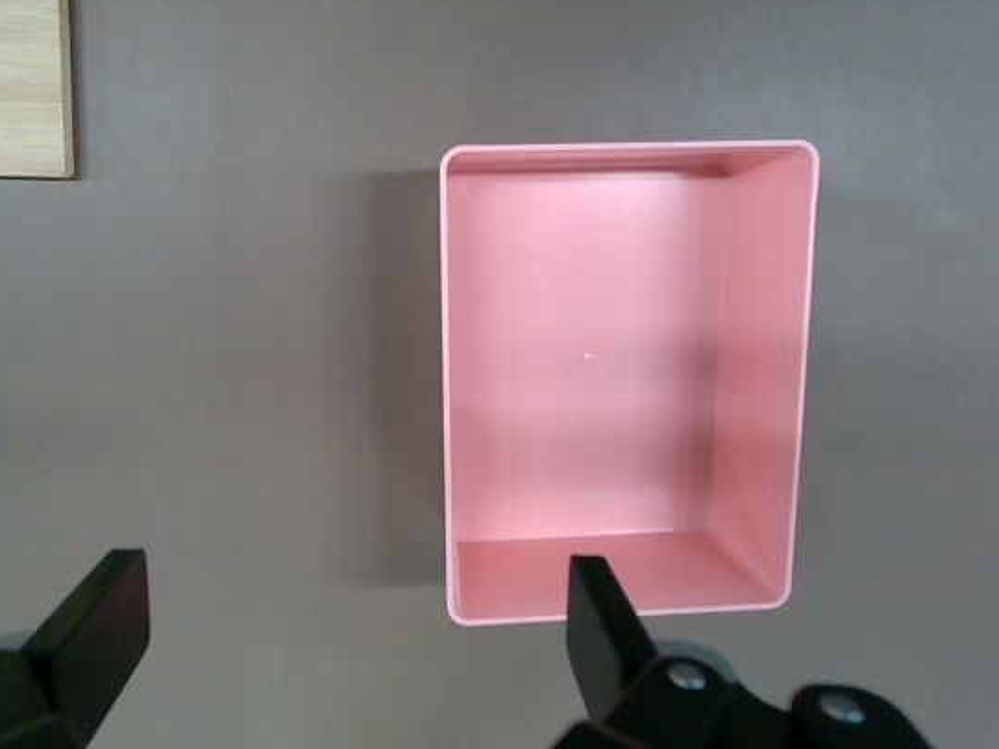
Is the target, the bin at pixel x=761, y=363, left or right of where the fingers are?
right

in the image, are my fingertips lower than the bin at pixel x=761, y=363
yes

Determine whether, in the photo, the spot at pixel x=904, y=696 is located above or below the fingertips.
below

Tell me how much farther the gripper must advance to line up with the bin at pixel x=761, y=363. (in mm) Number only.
353

